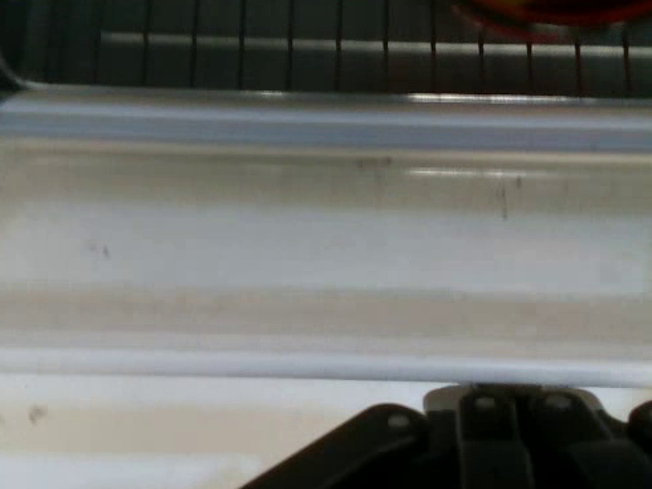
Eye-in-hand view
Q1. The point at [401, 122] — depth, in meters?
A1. 0.372 m.

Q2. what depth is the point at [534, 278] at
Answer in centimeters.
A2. 40.4 cm.

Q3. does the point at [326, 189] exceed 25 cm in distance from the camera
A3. Yes.

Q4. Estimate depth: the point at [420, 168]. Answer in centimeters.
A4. 41.5 cm.

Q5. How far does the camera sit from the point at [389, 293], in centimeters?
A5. 40.4 cm.

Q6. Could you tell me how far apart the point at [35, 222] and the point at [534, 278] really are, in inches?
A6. 10.0 in.

